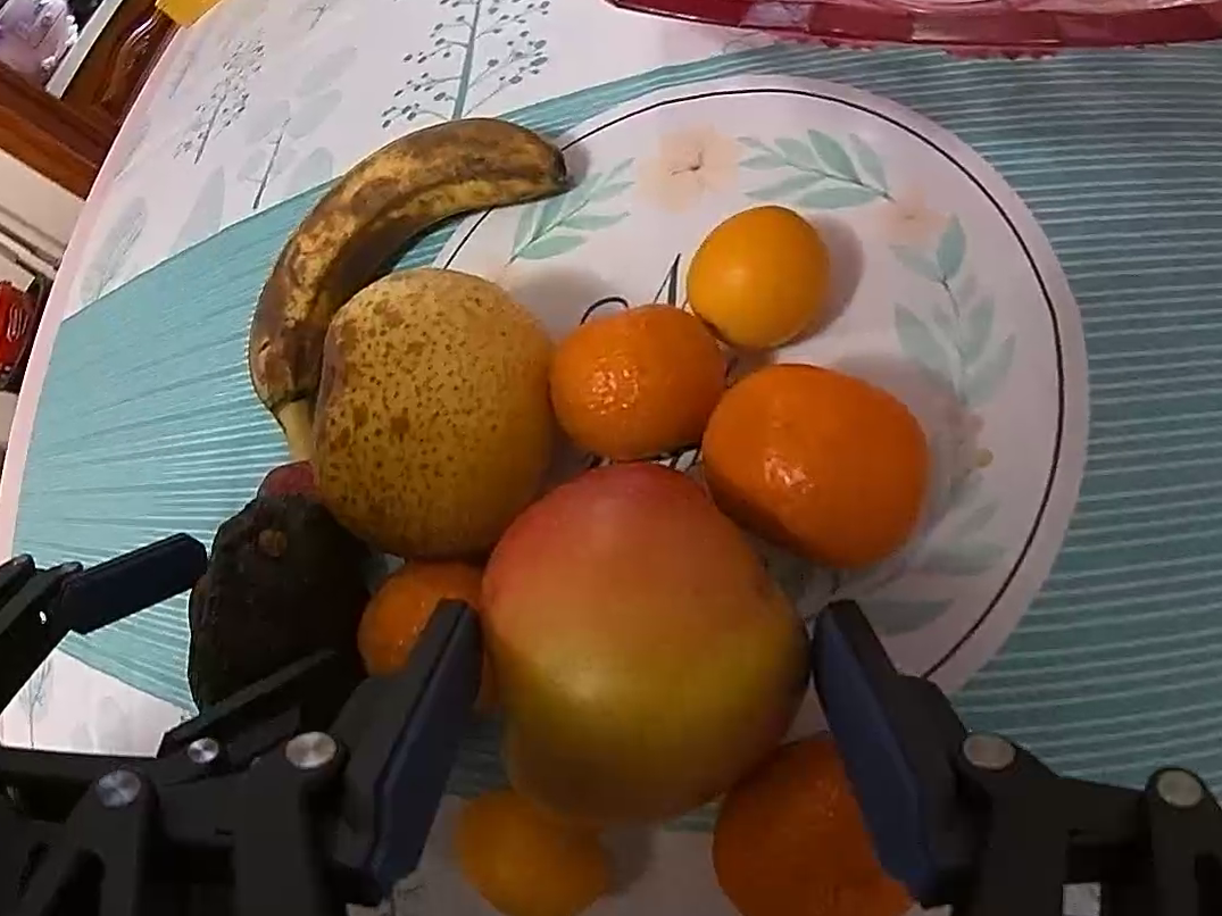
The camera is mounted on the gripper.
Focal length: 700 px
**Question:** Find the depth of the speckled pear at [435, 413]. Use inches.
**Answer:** 5.5 in.

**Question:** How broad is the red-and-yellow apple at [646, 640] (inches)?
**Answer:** 2.0 in.

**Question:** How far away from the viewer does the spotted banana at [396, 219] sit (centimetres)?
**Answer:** 21.6 cm.

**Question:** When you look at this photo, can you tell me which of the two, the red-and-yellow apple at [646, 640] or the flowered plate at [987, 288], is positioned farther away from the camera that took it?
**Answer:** The flowered plate.

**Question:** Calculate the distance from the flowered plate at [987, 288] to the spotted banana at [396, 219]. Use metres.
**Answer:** 0.183 m.

